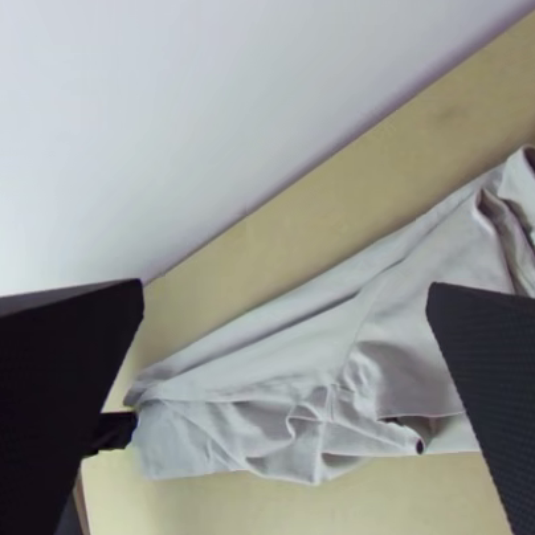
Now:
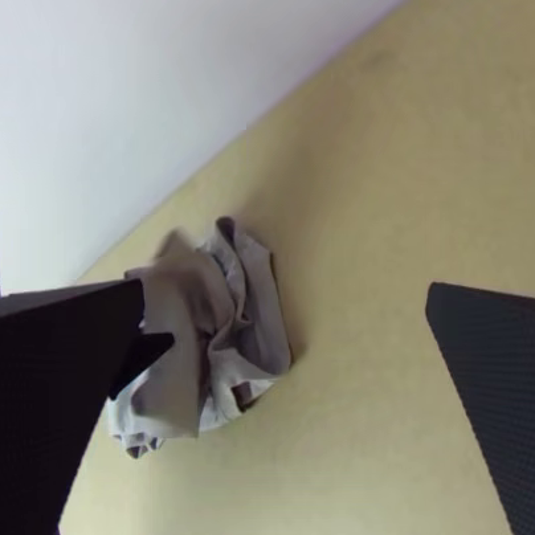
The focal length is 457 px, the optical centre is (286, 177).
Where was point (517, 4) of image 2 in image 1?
out of view
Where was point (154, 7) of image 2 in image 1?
[197, 46]
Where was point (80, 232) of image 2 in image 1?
[105, 261]
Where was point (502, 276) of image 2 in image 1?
out of view
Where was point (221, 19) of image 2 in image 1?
[272, 60]
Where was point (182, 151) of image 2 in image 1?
[218, 189]
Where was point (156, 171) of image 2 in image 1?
[190, 208]
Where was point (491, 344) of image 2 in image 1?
on the gripper
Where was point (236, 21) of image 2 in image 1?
[287, 63]
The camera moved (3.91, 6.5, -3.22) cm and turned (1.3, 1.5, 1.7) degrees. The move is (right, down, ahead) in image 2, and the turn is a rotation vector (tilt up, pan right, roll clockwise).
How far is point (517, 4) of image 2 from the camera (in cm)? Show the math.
Same point in image 1: out of view, so can't triangulate
Estimated depth ~ 33.8 cm
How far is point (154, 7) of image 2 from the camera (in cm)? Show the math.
Same point in image 1: (197, 46)
Lens distortion: too large to triangulate
Estimated depth ~ 41.8 cm
